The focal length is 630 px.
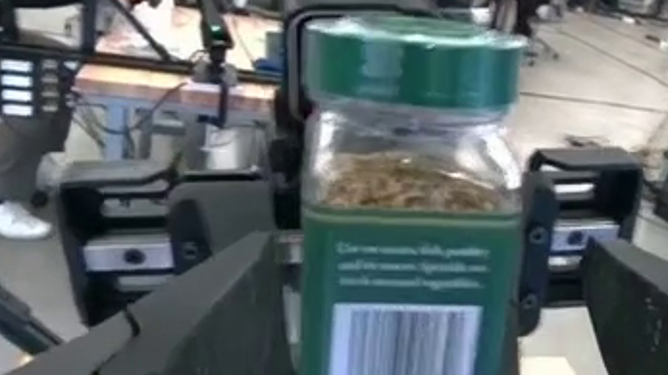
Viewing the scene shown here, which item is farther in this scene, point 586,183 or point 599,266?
point 586,183

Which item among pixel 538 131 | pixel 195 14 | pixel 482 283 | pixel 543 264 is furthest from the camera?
pixel 538 131

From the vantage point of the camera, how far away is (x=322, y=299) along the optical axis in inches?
4.72

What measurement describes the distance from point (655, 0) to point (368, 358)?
19.189 feet

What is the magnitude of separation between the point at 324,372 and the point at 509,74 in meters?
0.067

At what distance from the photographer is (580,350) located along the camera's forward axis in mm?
2379

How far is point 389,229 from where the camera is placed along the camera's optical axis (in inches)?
4.52

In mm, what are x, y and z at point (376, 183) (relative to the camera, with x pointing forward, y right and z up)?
(114, 8, 1)

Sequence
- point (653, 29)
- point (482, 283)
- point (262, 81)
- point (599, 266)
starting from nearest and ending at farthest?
point (599, 266) < point (482, 283) < point (262, 81) < point (653, 29)

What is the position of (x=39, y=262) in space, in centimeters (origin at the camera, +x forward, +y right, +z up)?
(226.3, -102.0, -25.8)

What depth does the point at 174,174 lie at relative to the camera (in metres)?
0.193

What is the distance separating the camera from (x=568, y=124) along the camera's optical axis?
14.433 ft

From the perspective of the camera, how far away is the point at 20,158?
230.8cm

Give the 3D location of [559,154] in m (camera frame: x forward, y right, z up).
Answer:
(0.202, 0.075, 0.011)

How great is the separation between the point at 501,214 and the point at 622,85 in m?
5.557

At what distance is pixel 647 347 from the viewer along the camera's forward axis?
8.5 centimetres

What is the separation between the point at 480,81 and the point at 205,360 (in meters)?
0.066

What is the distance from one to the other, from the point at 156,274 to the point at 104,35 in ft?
6.381

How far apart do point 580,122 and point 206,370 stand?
4760 millimetres

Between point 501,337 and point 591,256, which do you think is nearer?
point 591,256

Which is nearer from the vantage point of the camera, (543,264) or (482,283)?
(482,283)

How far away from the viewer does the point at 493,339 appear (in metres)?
0.125

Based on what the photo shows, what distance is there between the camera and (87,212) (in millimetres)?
196
